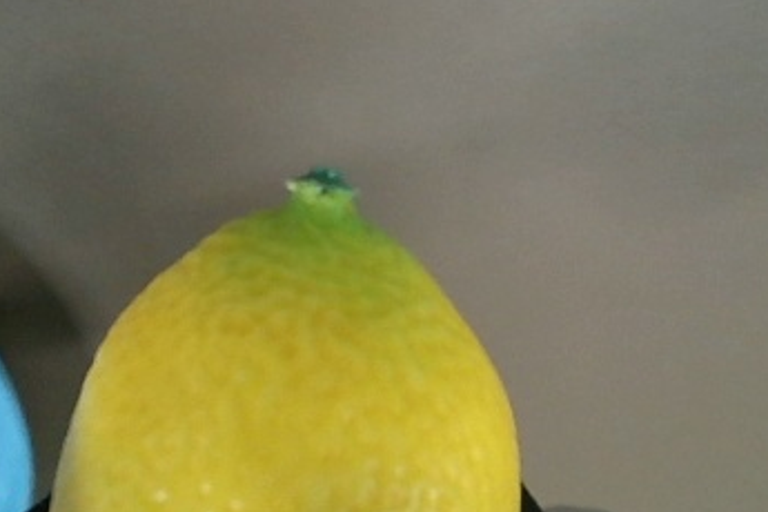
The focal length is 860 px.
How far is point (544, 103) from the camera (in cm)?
27.5
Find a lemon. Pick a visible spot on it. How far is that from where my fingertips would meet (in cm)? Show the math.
Where the fingertips would meet: at (300, 448), depth ≈ 16.4 cm
Lemon: at (290, 475), depth ≈ 9.9 cm
Forward = object depth - fingertip depth = 9.9 - 16.4 = -6.5 cm
Right of the fingertips ≈ 0.3 cm
Down from the fingertips ≈ -2.0 cm
Straight-line distance = √(forward² + right² + down²) = √((-6.5)² + 0.3² + (-2.0)²) = 6.8 cm
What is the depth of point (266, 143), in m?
0.279
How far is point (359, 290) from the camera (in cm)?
11.7
